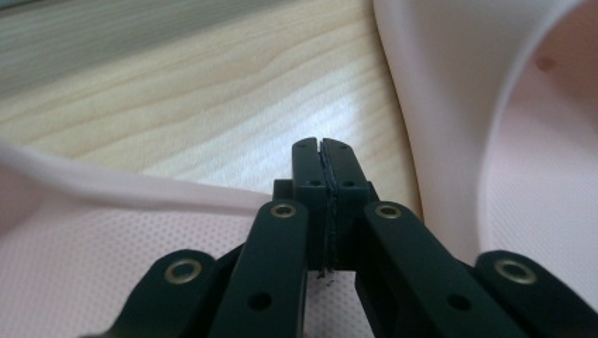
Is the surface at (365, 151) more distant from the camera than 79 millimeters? Yes.
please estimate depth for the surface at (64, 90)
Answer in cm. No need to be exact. 13
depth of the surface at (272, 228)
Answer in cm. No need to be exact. 7
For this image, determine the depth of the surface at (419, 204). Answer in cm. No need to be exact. 14
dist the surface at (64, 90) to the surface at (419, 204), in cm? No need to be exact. 17
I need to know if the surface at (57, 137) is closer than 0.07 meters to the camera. No.
